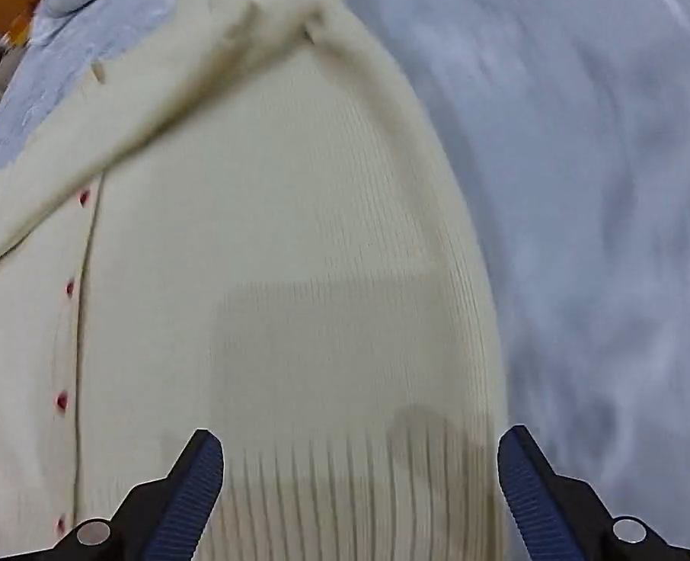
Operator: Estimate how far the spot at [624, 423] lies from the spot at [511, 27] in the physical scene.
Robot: Around 0.199 m
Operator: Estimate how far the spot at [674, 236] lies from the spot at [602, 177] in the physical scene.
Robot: Around 0.037 m
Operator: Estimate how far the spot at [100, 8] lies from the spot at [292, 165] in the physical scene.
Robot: Around 0.831 m
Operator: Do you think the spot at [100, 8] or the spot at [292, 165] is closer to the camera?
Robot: The spot at [292, 165]
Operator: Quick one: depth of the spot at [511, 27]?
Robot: Around 0.214 m
